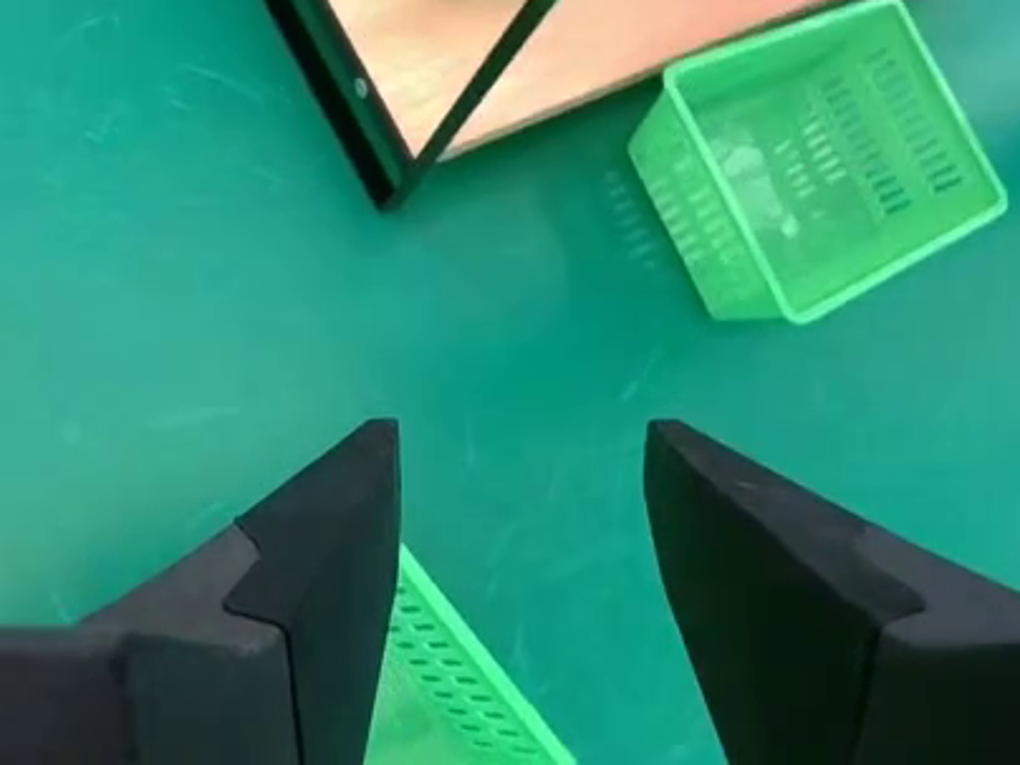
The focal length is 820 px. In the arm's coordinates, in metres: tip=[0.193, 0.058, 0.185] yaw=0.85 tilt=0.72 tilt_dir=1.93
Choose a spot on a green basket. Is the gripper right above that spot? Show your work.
Green basket: at (814, 170)
Going straight down, the gripper lands at: (266, 511)
Error right in the picture ≈ 0.258 m
Error up in the picture ≈ 0.170 m
Picture right, in the arm's axes = (cos(yaw), sin(yaw)) = (cos(0.85), sin(0.85)) = (0.660, 0.751)
Picture up, in the arm's axes = (-sin(yaw), cos(yaw)) = (-0.751, 0.660)
Move = error right * picture right + error up * picture up = 0.258 * (0.660, 0.751) + 0.170 * (-0.751, 0.660) = (0.043, 0.306) m
Goal = tip + move = (0.193, 0.058) + (0.043, 0.306) = (0.236, 0.364) m
Distance to move = sqrt(0.043^2 + 0.306^2) = 0.309 m
Lined up (within 0.02 m)? 0.309 >= 0.02, so no
